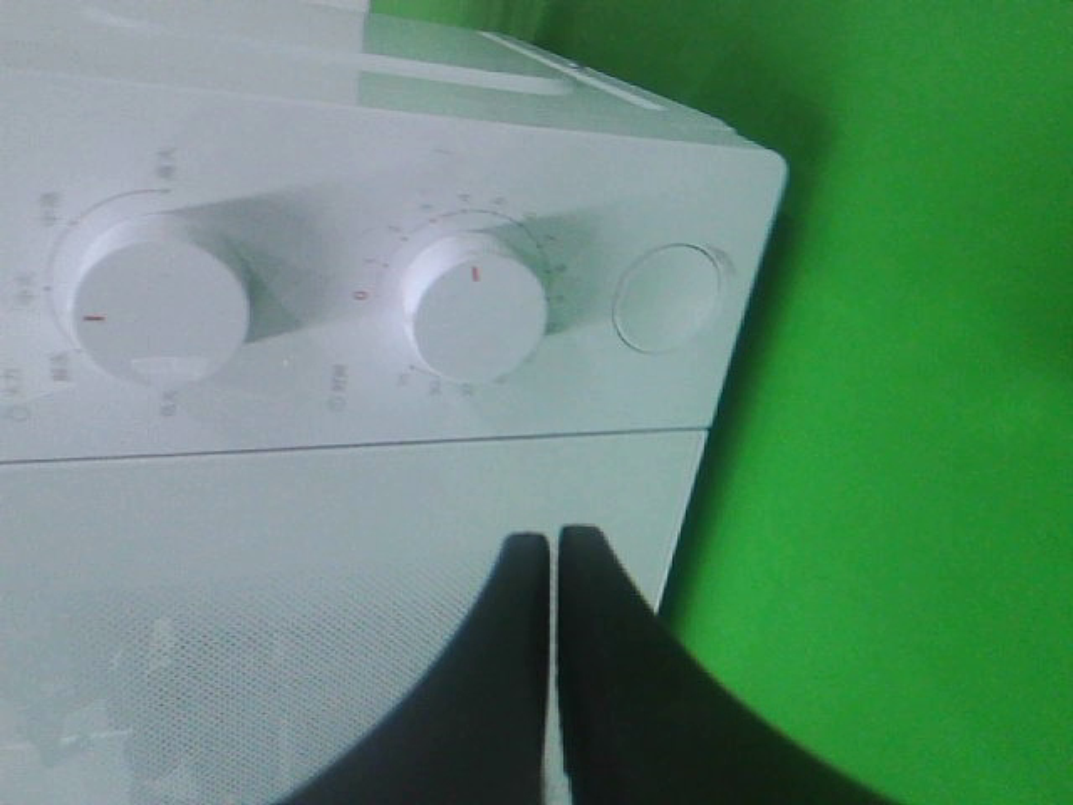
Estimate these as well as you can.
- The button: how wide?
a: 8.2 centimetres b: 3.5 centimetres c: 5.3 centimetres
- b
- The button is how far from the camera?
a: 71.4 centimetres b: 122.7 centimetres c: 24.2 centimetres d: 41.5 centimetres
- c
